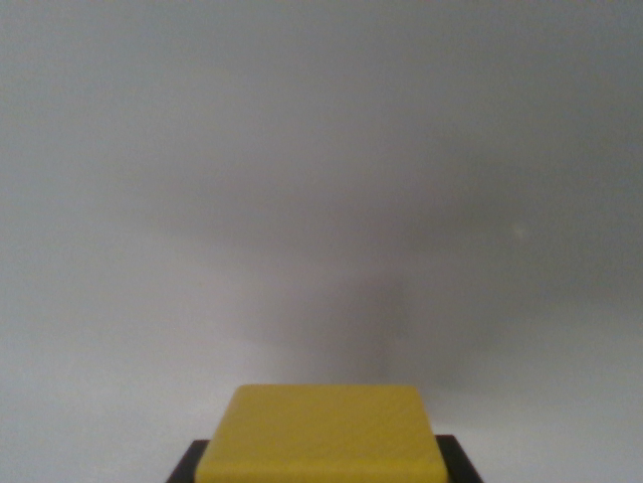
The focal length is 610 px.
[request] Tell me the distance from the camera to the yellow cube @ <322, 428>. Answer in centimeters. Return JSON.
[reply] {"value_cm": 12.3}
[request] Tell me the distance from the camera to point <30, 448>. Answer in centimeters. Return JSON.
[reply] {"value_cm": 20.1}
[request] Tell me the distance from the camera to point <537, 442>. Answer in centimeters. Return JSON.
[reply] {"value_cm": 18.9}
